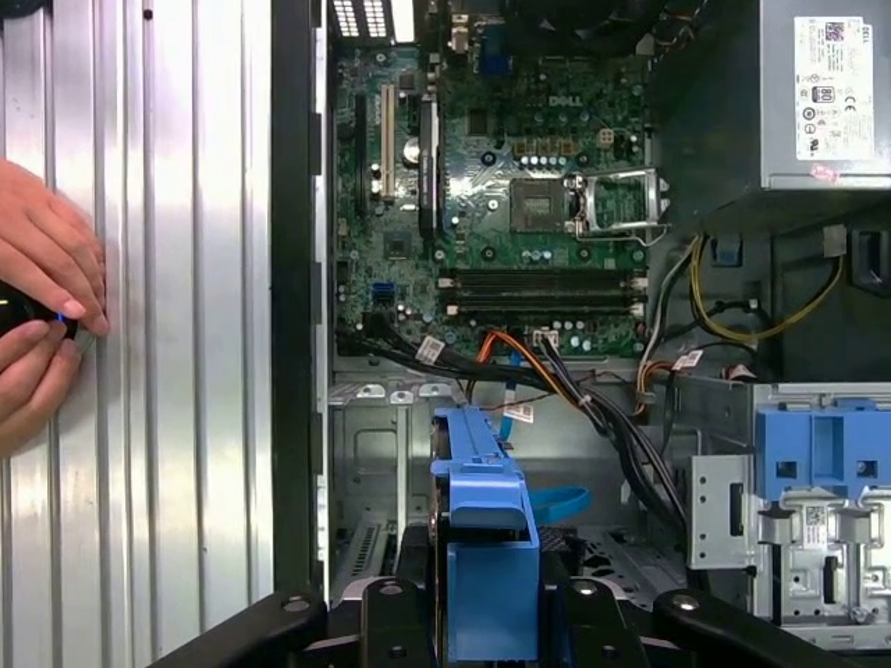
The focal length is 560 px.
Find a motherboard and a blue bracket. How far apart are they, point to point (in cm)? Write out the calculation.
Motherboard: at (496, 191), depth ~ 43.4 cm
Blue bracket: at (493, 543), depth ~ 12.6 cm
Gap across the image ~ 16.6 cm
Depth gap = 43.4 - 12.6 = 30.8 cm
Total distance = sqrt(gap across the image**2 + depth gap**2) = sqrt(16.6**2 + 30.8**2) = 35.0 cm
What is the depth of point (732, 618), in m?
0.104
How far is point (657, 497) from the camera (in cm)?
32.8
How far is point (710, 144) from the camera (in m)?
0.350
